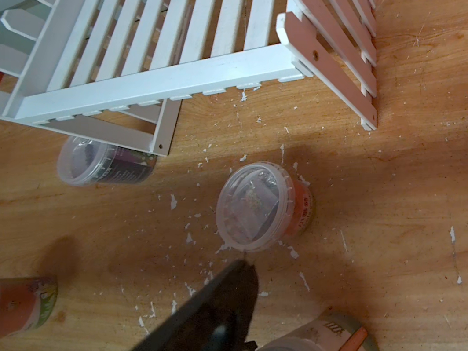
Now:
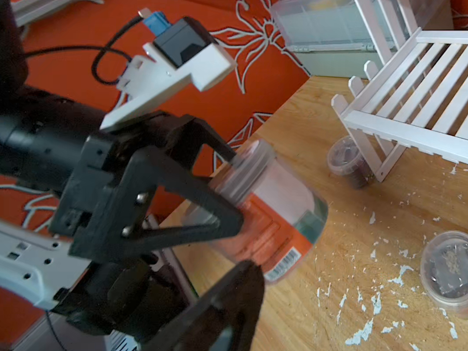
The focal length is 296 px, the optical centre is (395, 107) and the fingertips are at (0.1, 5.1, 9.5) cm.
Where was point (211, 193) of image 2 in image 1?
out of view
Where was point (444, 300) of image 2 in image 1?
[253, 244]
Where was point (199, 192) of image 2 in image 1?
out of view
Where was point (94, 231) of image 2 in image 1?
out of view
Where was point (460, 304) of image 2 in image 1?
[270, 235]
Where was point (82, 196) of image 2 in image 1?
out of view
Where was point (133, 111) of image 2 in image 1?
out of view
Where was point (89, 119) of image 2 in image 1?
out of view
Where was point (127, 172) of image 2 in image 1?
out of view
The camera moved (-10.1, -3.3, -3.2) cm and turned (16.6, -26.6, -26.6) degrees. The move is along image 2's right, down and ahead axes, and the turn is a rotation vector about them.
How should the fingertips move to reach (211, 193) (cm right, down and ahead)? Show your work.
Same point in image 1: out of view, so can't triangulate
Estimated depth ≈ 21.1 cm
Right of the camera ≈ -13.1 cm
Down from the camera ≈ 5.8 cm
From the fingertips = (right, down, depth) - fingertips = (-13.1, 5.8, 21.1) - (0.1, 5.1, 9.5) = (-13.2, 0.7, 11.6) cm
Would closing now pinch that exact spot? no
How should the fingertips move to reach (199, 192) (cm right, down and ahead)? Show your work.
Same point in image 1: out of view, so can't triangulate
Estimated depth ≈ 20.7 cm
Right of the camera ≈ -13.8 cm
Down from the camera ≈ 5.6 cm
From the fingertips = (right, down, depth) - fingertips = (-13.8, 5.6, 20.7) - (0.1, 5.1, 9.5) = (-13.9, 0.5, 11.2) cm
Would closing now pinch that exact spot? no
